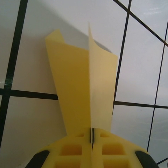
Which way is the folded yellow paper at pixel (80,80) from the fingertips, left or right, and how far (mm)? Use signs: + is right.

-9

Would the hand remain short of the folded yellow paper at pixel (80,80) following a 10 millimetres forward move along its axis? Yes or no?

yes

In the wrist cam view, is the folded yellow paper at pixel (80,80) up or down from where the gripper points, and by how much (mm)? Use signs: + is up.

25

